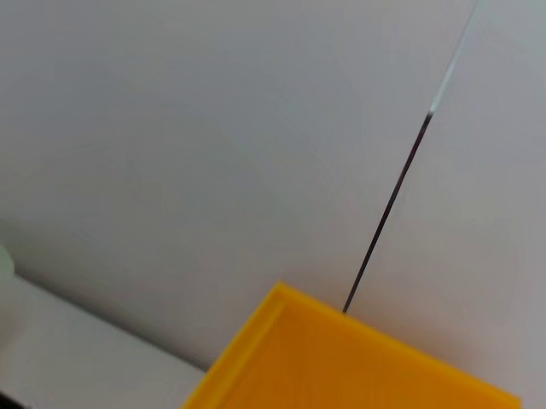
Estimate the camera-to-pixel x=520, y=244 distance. 35 centimetres
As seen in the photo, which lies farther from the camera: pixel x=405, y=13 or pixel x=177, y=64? Pixel x=177, y=64
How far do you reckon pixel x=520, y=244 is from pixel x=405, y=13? 17 centimetres
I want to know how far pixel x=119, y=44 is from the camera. 37 centimetres
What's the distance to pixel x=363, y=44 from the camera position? 33 centimetres
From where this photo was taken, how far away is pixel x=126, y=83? 38 centimetres
